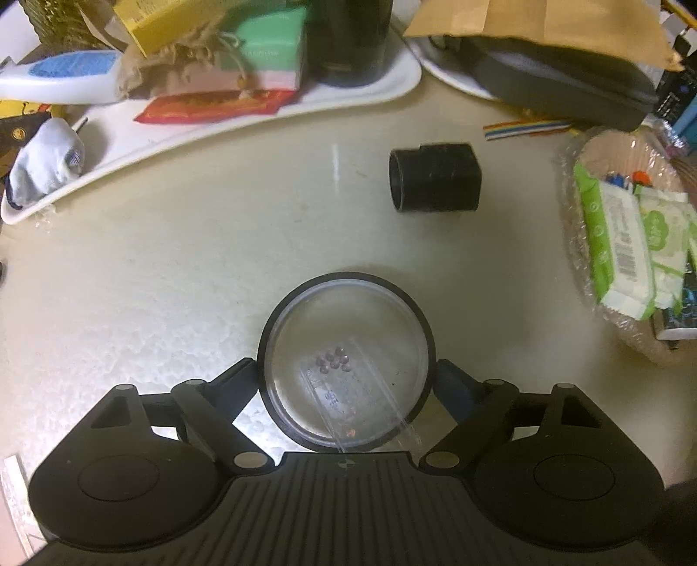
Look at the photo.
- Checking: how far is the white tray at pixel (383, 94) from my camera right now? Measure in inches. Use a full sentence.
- The white tray at pixel (383, 94) lies at roughly 8 in from the camera.
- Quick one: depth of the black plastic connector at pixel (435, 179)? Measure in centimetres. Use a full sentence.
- The black plastic connector at pixel (435, 179) sits 16 cm from the camera.
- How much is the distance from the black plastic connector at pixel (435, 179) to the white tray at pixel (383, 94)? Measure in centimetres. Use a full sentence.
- A string stretched from the black plastic connector at pixel (435, 179) to the white tray at pixel (383, 94) would measure 10 cm.
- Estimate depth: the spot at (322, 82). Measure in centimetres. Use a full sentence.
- Along the camera's viewing axis, the spot at (322, 82) is 22 cm out.
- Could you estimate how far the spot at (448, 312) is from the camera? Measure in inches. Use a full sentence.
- Measured from the camera, the spot at (448, 312) is 7 in away.
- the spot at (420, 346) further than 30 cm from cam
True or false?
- false
